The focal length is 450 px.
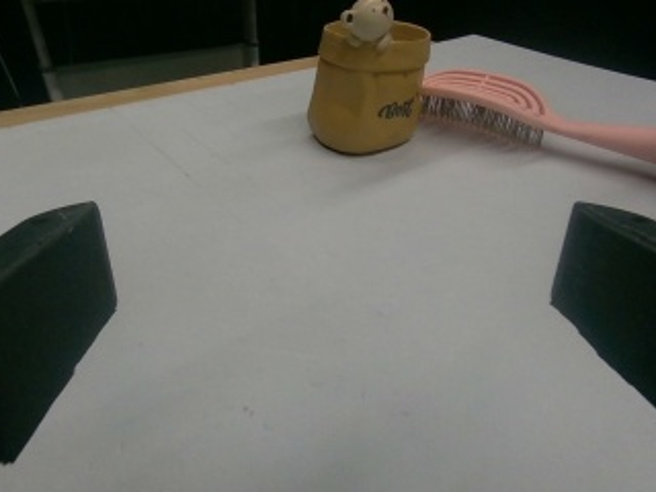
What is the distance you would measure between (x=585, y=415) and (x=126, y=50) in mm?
1743

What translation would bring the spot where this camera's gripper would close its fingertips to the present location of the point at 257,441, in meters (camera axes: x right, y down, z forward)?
(-0.025, 0.070, 0.041)

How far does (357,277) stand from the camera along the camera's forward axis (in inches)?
8.62

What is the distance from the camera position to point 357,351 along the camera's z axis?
0.599 ft

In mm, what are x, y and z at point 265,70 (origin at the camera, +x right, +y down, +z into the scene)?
(-73, -204, 516)

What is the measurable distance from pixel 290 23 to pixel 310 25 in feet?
0.601

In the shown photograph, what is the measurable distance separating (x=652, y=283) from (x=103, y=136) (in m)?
0.357

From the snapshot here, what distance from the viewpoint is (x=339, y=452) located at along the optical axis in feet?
0.487

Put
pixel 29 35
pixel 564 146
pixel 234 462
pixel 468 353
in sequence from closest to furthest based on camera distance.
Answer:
pixel 234 462, pixel 468 353, pixel 564 146, pixel 29 35

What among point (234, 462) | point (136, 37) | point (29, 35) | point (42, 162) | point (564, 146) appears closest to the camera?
point (234, 462)

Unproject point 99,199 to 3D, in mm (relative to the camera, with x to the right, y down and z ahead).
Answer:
(-137, -28, 261)

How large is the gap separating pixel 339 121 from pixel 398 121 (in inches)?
1.73

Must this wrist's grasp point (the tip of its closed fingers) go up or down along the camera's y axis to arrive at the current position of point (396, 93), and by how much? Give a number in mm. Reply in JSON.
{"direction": "up", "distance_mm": 100}

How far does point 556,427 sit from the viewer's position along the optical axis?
161 millimetres

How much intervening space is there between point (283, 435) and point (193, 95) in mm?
354

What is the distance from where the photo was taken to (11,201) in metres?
0.254

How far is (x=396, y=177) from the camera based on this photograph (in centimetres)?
30.4

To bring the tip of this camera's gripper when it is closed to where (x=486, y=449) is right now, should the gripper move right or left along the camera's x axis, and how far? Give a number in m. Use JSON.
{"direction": "right", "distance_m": 0.053}

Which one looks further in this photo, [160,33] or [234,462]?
[160,33]

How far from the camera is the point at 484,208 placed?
0.917 ft

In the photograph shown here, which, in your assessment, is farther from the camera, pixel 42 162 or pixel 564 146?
pixel 564 146

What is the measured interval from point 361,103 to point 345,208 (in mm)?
80

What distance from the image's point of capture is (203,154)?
317 millimetres

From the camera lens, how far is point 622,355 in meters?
0.074

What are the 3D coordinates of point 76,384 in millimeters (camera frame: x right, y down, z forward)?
(-93, 51, 161)

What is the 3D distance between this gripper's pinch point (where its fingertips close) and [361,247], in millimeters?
133

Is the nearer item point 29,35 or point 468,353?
point 468,353
